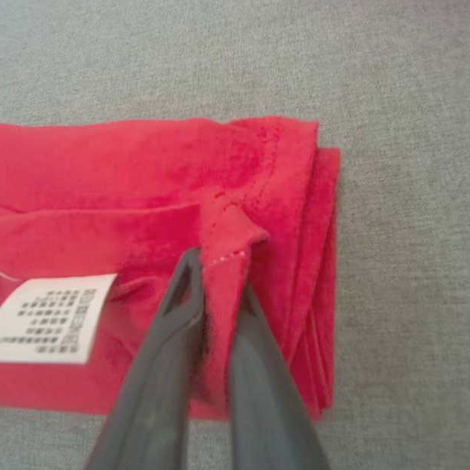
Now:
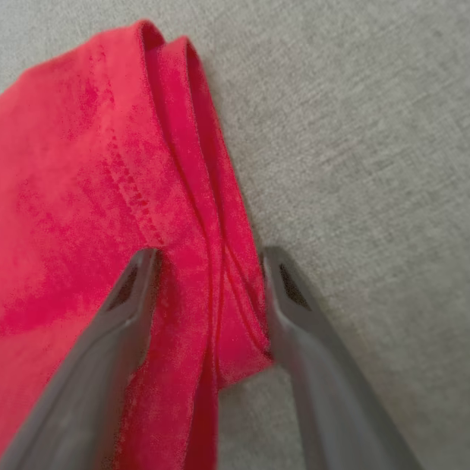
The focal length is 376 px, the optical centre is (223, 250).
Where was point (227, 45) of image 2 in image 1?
[362, 152]
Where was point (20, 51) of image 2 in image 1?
[162, 55]
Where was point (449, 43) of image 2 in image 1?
out of view
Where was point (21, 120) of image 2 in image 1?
[175, 134]
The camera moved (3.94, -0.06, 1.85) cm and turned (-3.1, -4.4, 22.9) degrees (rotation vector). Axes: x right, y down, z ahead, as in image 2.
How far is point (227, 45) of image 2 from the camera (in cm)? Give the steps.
Match in image 1: (362, 152)
Lens distortion: small
With the camera's turn undone = (362, 152) rotated by (3.1, 4.4, -22.9) degrees = (342, 73)
Parallax in x = 342 − 227 = 115 px
Pixels from centre = 342 − 223 = 119 px
Depth = (focal length × move right − pixels from centre × move ahead) / parallax = (376 × 3.94 − 119 × 1.85) / 115 = (1481.44 − 220.15) / 115 = 1261.29 / 115 = 11.0 cm
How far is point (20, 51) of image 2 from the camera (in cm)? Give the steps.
Match in image 1: (162, 55)
Lens distortion: small
With the camera's turn undone = (162, 55) rotated by (3.1, 4.4, -22.9) degrees = (114, 67)
Parallax in x = 114 − 20 = 94 px
Pixels from centre = 114 − 223 = -109 px
Depth = (focal length × move right − pixels from centre × move ahead) / parallax = (376 × 3.94 − (-109) × 1.85) / 94 = (1481.44 − (-201.65)) / 94 = 1683.09 / 94 = 17.9 cm
